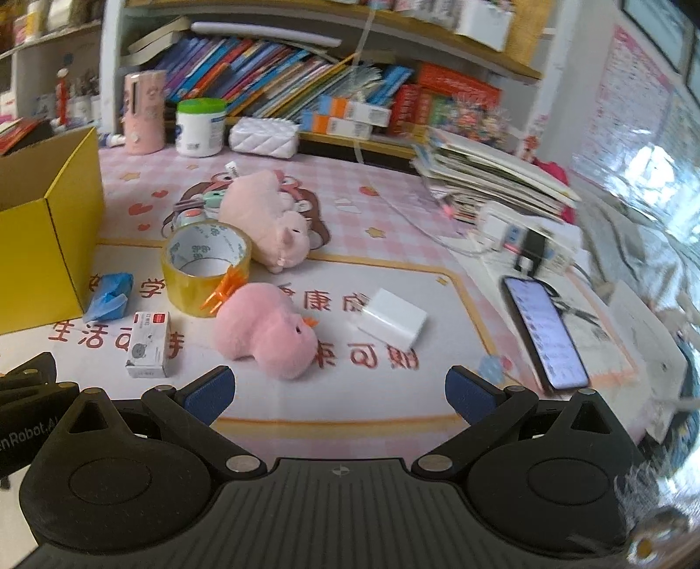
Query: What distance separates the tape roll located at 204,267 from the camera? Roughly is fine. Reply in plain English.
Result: Looking through the camera, the tape roll located at 204,267 is about 32 centimeters away.
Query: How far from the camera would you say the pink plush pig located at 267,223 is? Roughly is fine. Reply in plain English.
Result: The estimated depth of the pink plush pig located at 267,223 from the camera is 30 centimeters.
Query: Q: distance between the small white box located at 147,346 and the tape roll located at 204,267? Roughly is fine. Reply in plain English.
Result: Straight-line distance, the small white box located at 147,346 to the tape roll located at 204,267: 12 centimeters.
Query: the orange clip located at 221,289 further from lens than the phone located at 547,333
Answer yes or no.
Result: No.
